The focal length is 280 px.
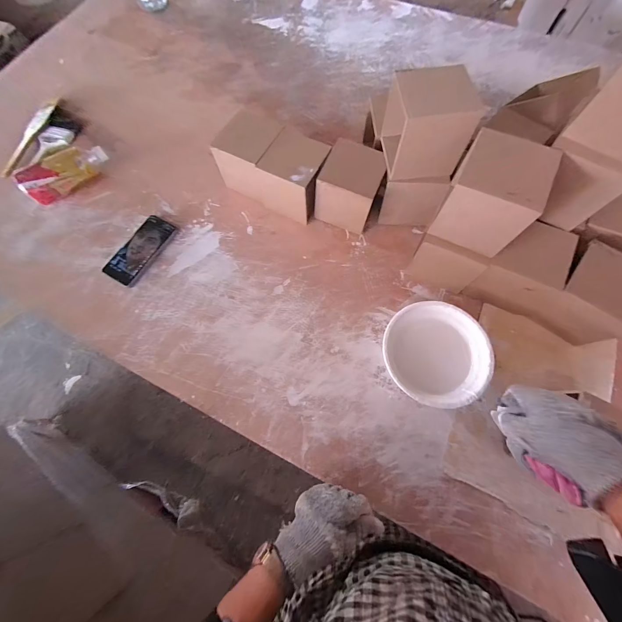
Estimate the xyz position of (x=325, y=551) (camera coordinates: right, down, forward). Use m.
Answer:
(0.018, 0.298, 0.344)

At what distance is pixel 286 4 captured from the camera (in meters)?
0.849

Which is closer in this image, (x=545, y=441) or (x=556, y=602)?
(x=545, y=441)

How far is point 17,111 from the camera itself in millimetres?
755

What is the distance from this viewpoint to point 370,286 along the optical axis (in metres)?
0.561

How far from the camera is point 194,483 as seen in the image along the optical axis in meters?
1.139

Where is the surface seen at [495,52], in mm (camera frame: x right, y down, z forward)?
(506, -708, 762)

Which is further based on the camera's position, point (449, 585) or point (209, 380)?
point (209, 380)

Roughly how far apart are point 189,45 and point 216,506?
5.211 ft

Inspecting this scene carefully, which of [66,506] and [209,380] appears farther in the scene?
[66,506]

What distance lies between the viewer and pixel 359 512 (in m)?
0.370

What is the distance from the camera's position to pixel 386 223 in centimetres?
59.7

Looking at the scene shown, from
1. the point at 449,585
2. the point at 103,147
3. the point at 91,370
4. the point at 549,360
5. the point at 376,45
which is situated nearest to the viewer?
the point at 449,585

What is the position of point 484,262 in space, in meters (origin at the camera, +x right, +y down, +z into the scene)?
(0.280, -0.079, 0.449)

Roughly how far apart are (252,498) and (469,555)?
0.928 metres

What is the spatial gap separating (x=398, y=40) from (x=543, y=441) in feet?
3.372

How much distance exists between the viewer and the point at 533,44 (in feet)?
2.505

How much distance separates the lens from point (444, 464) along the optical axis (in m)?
0.450

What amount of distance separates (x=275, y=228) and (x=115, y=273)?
34.4 cm

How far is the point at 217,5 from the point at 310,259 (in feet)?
3.146

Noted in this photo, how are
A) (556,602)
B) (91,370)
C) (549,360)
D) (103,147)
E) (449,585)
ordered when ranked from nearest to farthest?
(449,585)
(556,602)
(549,360)
(103,147)
(91,370)

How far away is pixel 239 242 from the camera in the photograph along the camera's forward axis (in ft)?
1.962

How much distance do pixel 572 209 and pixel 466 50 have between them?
661 mm
